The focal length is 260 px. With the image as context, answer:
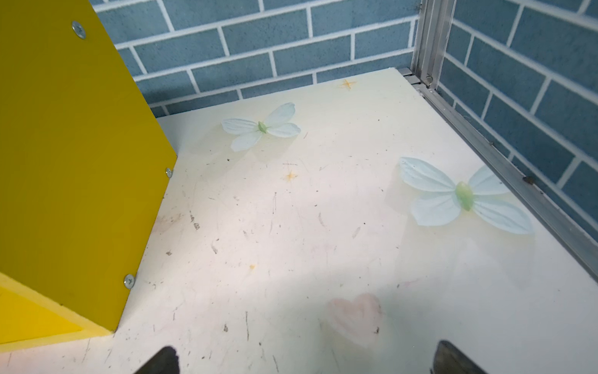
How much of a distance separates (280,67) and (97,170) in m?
0.303

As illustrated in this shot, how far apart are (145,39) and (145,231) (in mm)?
274

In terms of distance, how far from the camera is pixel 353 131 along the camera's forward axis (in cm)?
32.0

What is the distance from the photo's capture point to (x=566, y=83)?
0.243 metres

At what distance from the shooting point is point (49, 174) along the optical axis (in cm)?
16.2

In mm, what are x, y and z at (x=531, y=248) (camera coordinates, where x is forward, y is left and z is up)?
(188, -172, -43)

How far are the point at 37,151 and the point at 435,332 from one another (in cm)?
26.4

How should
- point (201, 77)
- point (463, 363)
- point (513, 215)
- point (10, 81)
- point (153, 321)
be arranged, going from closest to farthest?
1. point (463, 363)
2. point (10, 81)
3. point (153, 321)
4. point (513, 215)
5. point (201, 77)

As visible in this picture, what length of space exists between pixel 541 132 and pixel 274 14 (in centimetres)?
34.9

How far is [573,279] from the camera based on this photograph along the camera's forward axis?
6.63 inches

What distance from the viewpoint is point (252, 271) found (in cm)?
20.5

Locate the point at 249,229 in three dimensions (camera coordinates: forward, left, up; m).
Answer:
(0.235, 0.045, -0.038)

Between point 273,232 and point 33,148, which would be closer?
point 33,148

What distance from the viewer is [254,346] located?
0.542 feet

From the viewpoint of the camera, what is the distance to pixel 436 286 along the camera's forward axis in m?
0.177

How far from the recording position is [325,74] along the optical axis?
0.440m

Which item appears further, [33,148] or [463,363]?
[33,148]

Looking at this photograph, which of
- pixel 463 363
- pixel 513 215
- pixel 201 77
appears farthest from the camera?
pixel 201 77

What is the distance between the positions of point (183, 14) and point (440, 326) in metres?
0.436

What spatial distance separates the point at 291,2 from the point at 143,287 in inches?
14.63

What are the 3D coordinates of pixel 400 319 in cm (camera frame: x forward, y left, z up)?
(16.5, -6.7, -8.3)

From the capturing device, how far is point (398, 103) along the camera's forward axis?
34.9 centimetres

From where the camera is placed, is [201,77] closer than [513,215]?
No
